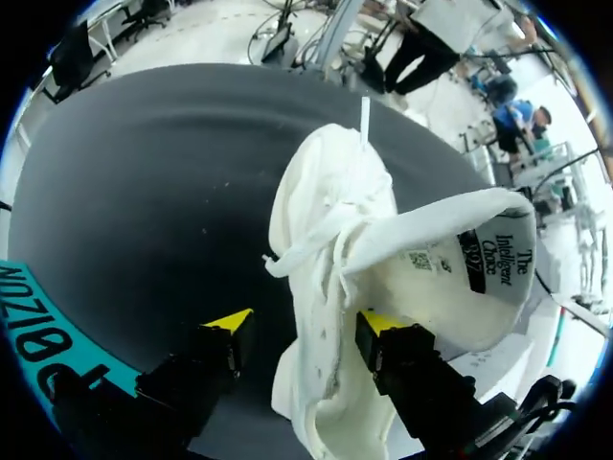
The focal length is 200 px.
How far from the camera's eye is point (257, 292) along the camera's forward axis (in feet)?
0.552

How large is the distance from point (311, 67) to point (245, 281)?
1.046 m

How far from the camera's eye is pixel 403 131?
0.791 feet

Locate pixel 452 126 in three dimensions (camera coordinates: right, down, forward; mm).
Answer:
(1560, -1176, 1533)

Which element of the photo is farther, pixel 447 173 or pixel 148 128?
pixel 447 173

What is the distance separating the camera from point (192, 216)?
0.162 m

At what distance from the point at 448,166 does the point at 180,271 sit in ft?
1.276

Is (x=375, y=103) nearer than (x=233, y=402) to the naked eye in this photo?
No

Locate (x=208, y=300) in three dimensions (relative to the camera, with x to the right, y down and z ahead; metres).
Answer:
(-0.088, 0.057, 0.157)

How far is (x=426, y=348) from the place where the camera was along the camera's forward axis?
63 mm

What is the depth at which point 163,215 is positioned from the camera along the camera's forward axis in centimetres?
15.5

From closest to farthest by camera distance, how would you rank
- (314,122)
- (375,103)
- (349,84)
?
(314,122), (375,103), (349,84)

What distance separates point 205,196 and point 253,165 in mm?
55

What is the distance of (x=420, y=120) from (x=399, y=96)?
0.279 m

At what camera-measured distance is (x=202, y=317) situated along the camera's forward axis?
0.502 feet

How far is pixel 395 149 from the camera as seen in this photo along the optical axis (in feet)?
0.753

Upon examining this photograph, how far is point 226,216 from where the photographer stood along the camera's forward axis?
170 millimetres

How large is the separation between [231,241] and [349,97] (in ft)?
0.778

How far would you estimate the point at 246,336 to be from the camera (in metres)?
0.096

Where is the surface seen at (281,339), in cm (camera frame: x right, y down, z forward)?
(-2.5, 9.5, 16.7)

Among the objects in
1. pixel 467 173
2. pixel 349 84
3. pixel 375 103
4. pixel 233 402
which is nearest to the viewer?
pixel 233 402

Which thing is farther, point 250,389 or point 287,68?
point 287,68

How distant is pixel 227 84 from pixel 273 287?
0.246 m
